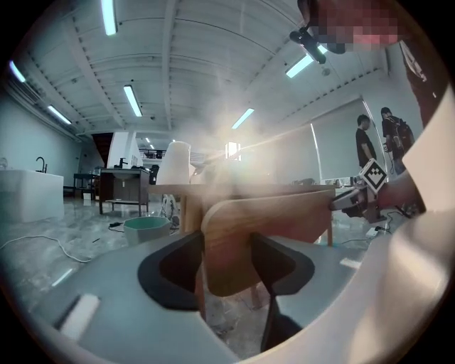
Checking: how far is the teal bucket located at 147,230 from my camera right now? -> 0.35 m
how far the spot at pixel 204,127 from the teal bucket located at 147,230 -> 4.36 m
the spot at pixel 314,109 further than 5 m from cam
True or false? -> false
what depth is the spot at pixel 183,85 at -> 2.01 m
